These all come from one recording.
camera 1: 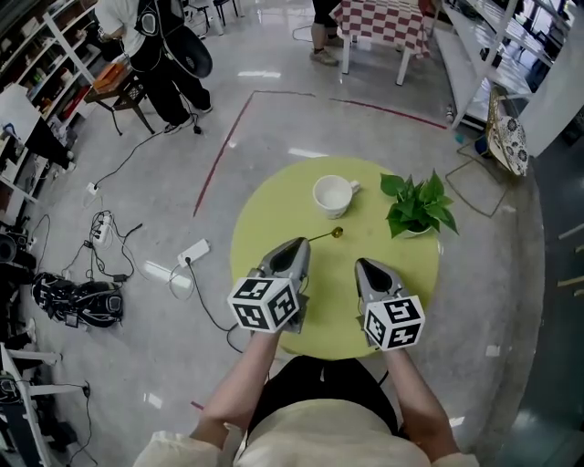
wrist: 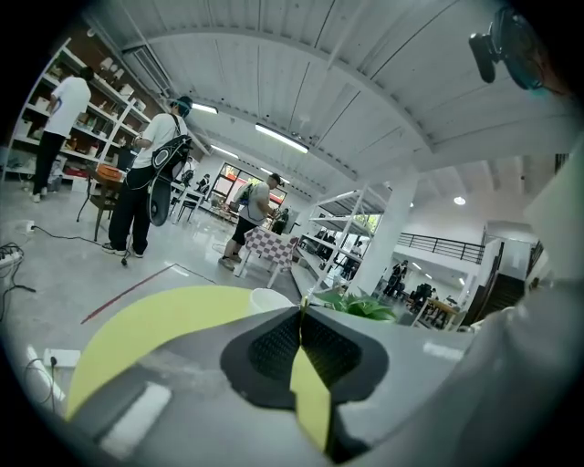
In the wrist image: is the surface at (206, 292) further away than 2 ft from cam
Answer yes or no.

no

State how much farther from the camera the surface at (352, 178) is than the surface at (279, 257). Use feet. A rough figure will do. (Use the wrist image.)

By about 3 ft.

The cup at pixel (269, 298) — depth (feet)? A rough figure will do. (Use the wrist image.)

About 1 ft.

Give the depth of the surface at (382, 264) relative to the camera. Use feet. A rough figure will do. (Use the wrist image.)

I'd estimate 5 ft.

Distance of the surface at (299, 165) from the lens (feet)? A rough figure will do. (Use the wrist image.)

It's 13 ft away.

